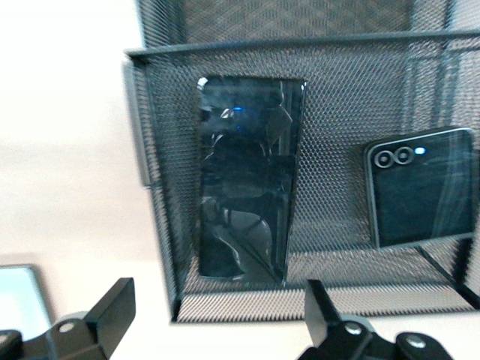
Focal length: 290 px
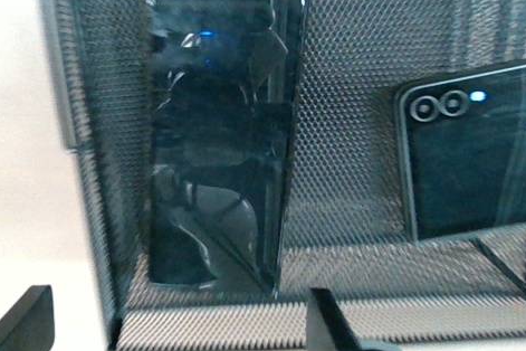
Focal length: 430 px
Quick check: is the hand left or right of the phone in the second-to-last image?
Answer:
Left
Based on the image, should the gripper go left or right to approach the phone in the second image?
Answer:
Right
